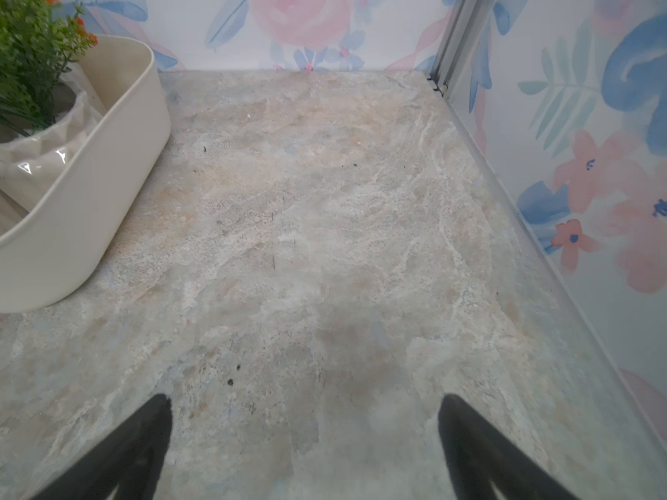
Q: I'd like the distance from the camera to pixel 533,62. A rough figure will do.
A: ~36cm.
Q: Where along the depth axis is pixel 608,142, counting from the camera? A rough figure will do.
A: ~29cm.
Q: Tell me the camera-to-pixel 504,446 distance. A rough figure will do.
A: ~7cm.
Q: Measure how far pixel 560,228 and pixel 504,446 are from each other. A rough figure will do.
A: ~35cm.
